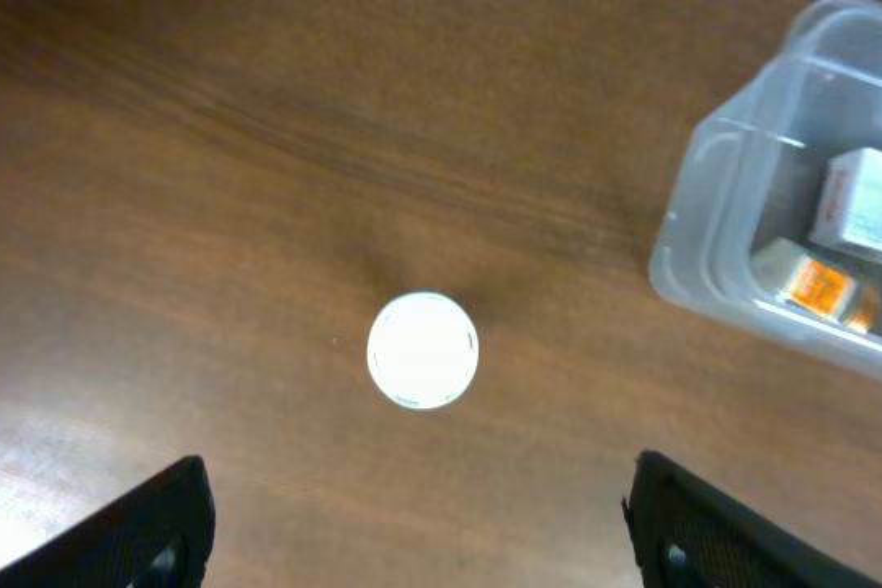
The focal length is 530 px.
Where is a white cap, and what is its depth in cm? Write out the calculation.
Location: (422, 343)
Edges: (423, 293), (423, 409)
Size in the image = 409 − 293 = 116 px
True size ≈ 3.5 cm
Distance from the camera = focal length × true size / size in the image = 530 × 3.5 / 116 = 16.0 cm
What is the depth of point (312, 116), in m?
0.305
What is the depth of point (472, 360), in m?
0.164
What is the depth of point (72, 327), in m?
0.296
